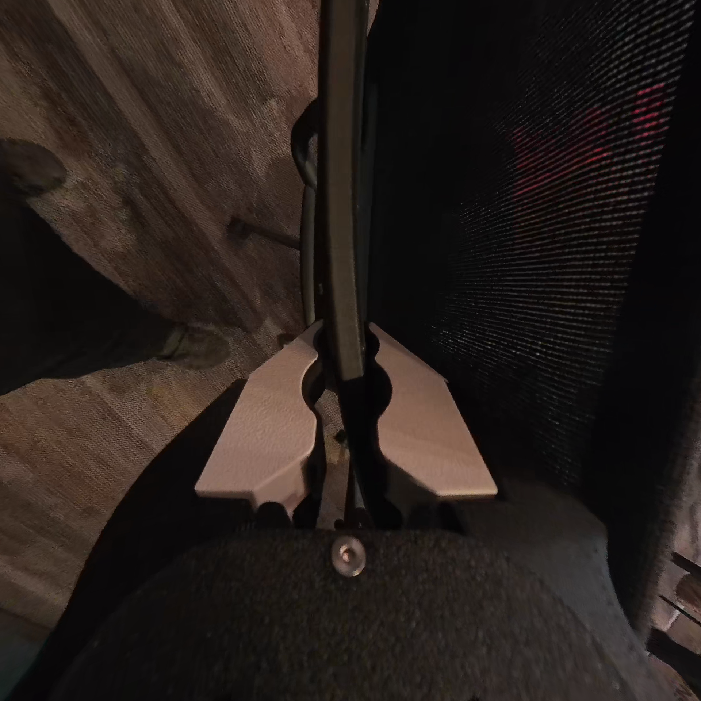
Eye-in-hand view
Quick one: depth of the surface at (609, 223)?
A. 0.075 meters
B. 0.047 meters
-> A
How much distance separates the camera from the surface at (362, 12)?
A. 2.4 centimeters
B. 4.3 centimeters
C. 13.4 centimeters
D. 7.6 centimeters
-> D
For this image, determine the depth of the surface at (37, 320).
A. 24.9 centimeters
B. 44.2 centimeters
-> A
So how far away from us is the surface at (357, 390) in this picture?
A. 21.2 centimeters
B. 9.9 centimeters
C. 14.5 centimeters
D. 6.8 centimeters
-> B
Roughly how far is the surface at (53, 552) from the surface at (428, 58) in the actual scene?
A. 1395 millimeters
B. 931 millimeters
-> A
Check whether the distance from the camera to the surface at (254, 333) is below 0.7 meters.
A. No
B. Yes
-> A
